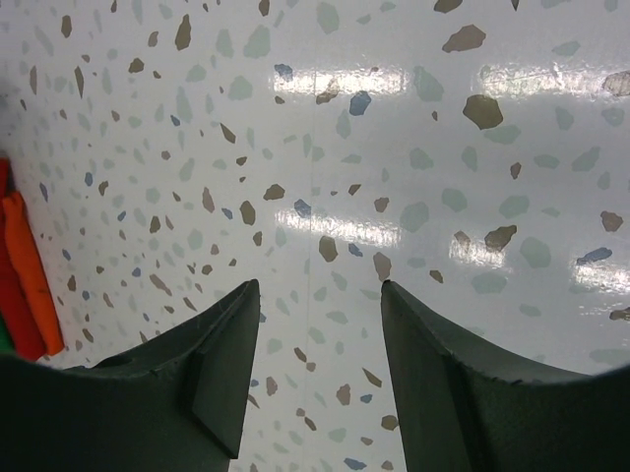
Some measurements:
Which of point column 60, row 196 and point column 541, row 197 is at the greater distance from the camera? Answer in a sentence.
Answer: I think point column 60, row 196.
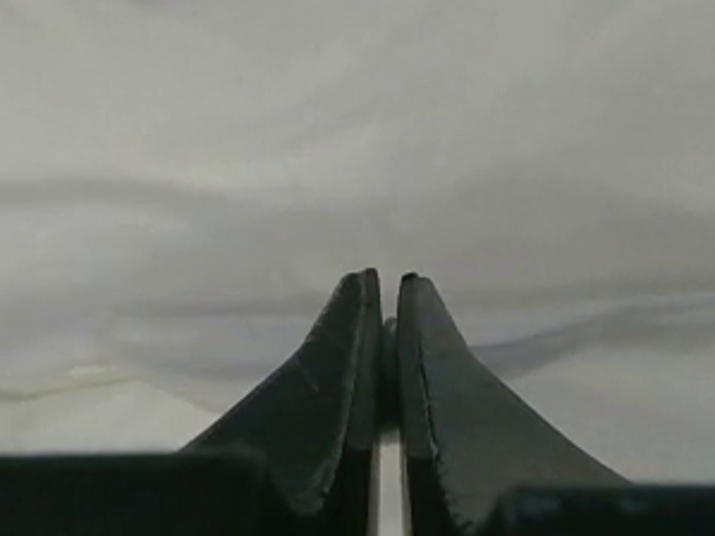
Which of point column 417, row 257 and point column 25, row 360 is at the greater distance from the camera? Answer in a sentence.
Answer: I think point column 25, row 360.
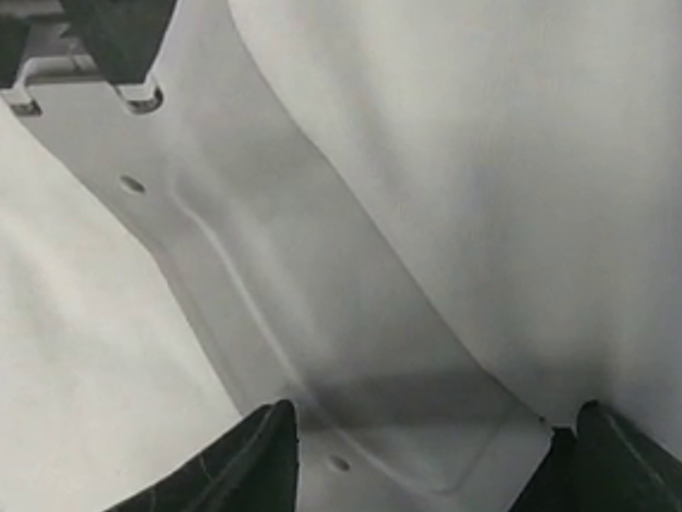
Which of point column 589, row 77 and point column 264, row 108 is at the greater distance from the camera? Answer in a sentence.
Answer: I think point column 264, row 108.
